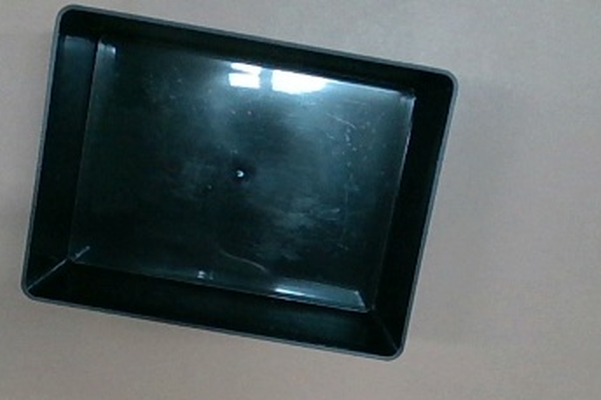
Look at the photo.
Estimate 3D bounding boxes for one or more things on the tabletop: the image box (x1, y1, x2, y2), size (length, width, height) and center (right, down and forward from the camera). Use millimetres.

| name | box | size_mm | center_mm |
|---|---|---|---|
| black plastic tray | [23, 7, 456, 358] | [336, 251, 77] | [-56, -17, 607] |

